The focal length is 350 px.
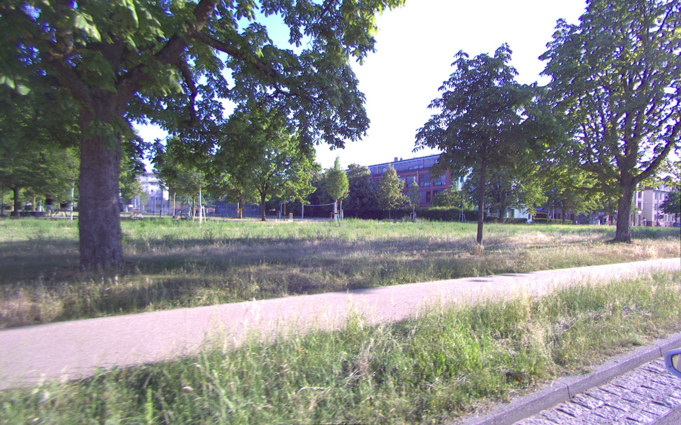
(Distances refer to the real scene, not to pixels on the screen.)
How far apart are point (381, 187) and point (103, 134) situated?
163 feet

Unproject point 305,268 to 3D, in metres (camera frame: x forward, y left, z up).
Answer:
(6.69, 0.71, -0.98)

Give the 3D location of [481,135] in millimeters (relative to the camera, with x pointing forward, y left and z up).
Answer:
(10576, -4180, 2321)

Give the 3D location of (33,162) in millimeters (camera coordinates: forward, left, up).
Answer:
(31247, 27694, 4539)

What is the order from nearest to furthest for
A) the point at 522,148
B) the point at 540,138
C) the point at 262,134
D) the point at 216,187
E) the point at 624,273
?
the point at 624,273, the point at 522,148, the point at 262,134, the point at 540,138, the point at 216,187

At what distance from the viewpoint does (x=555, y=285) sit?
551 centimetres

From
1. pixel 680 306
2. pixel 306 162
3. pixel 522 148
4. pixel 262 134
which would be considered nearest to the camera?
pixel 680 306

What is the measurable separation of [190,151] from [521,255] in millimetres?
9904

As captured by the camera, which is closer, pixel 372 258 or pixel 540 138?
pixel 372 258

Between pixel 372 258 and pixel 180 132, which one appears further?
pixel 180 132

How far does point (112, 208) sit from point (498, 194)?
5129cm

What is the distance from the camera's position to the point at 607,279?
5.95 m

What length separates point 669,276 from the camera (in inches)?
276

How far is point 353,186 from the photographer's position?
62797 mm

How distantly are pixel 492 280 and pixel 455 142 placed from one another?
4.85 meters

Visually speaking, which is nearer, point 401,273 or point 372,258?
point 401,273

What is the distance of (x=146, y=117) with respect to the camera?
32.0ft

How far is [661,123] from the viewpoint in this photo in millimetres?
15328

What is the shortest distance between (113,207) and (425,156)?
69809 mm

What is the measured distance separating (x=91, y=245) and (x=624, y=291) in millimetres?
9305

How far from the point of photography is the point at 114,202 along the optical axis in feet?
20.8

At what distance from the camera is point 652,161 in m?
15.7

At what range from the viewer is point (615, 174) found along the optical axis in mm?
16780
